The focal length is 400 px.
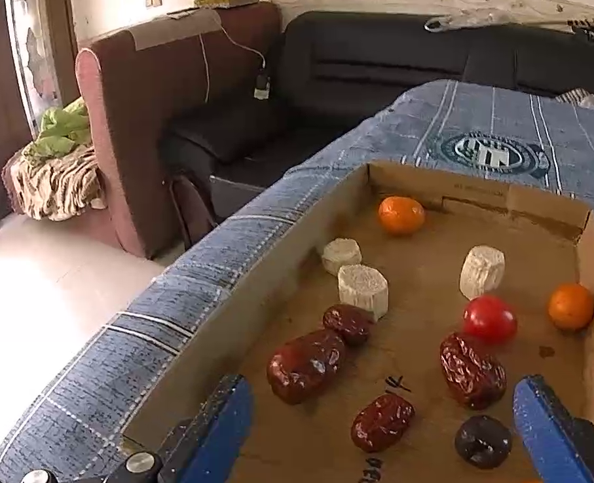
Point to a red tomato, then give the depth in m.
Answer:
(488, 318), 0.198 m

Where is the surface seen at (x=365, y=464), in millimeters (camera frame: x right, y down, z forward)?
(28, 102, 162)

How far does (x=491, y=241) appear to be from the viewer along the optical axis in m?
0.291

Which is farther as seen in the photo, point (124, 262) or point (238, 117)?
point (124, 262)

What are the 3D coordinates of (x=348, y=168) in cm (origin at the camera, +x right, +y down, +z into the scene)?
(5.1, -7.5, 40.7)

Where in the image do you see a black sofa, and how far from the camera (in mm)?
(452, 71), 1265 mm

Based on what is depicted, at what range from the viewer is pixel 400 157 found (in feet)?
1.410

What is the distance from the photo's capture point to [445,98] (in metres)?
0.612

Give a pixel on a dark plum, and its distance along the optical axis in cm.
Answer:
[482,441], 14.4 cm

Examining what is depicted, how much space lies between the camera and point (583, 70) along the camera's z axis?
40.22 inches

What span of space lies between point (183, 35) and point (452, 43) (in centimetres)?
99.2

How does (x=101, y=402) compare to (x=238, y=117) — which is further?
(x=238, y=117)

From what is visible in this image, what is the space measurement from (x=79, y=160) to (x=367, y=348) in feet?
6.076

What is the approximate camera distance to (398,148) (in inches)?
17.78

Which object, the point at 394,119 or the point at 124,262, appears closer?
the point at 394,119

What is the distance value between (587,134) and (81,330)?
1.615m

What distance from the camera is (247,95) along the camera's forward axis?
5.213 feet

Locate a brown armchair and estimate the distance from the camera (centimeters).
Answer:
[158, 91], 137.0 centimeters

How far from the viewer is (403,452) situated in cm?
16.4

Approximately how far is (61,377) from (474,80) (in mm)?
1413

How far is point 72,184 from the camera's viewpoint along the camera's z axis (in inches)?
63.36
